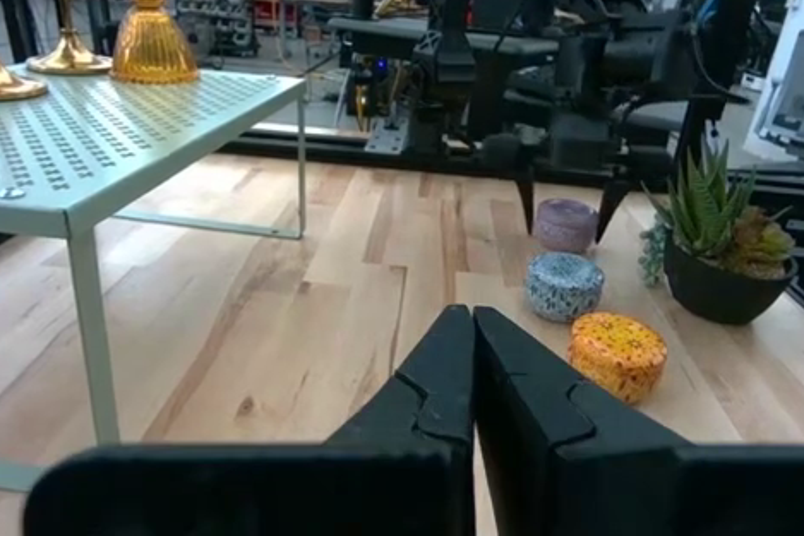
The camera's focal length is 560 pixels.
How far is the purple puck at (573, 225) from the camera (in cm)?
56.9
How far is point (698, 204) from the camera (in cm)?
44.7
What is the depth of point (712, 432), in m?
0.353
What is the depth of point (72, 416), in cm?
33.4
